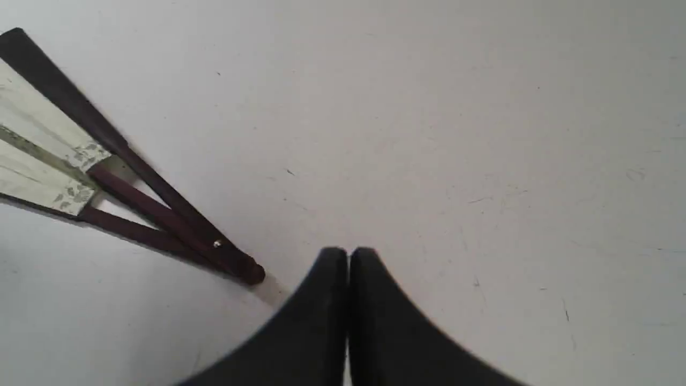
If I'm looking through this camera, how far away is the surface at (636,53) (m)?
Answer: About 0.377 m.
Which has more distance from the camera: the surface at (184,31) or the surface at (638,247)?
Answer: The surface at (184,31).
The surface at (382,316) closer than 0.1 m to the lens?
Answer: Yep.
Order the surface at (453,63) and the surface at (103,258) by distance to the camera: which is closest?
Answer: The surface at (103,258).
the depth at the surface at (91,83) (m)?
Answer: About 0.399 m.
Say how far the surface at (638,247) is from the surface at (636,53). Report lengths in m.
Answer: About 0.162 m.
